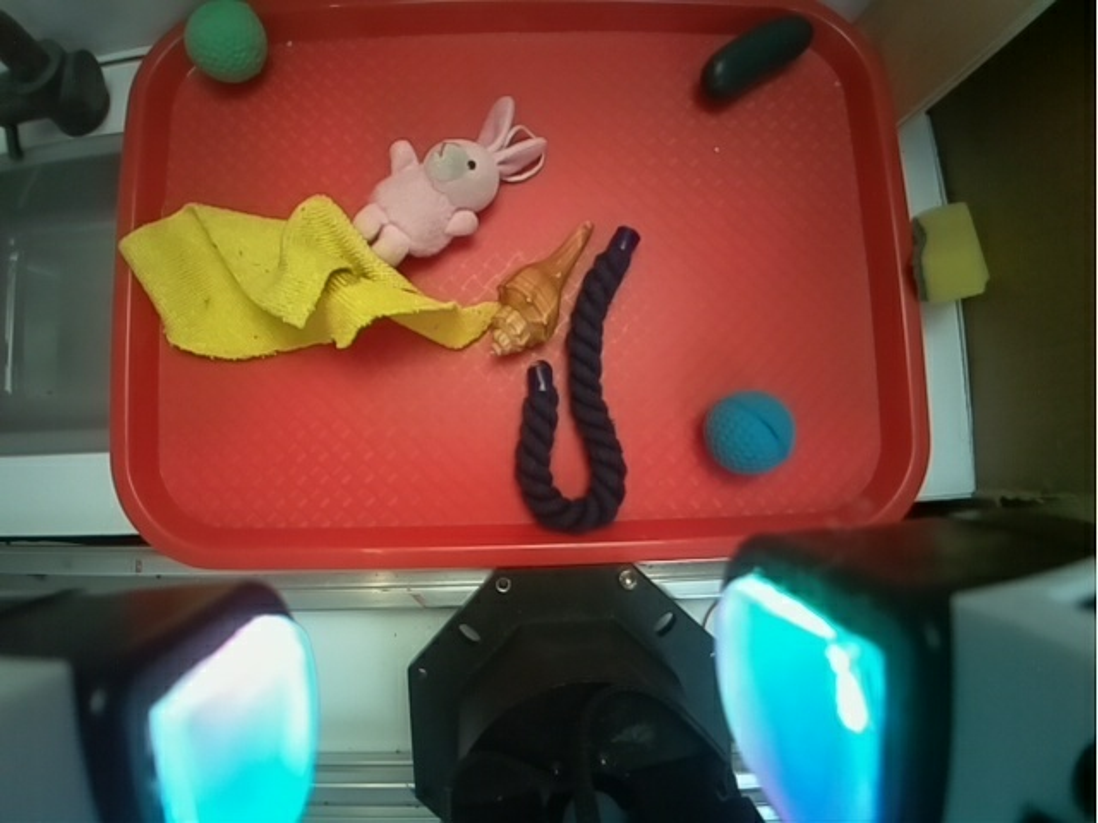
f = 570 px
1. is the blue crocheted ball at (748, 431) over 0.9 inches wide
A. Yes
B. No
A. Yes
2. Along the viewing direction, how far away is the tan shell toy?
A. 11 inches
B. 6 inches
A. 11 inches
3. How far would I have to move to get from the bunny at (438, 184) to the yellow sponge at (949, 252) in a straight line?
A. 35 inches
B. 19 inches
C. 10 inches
C. 10 inches
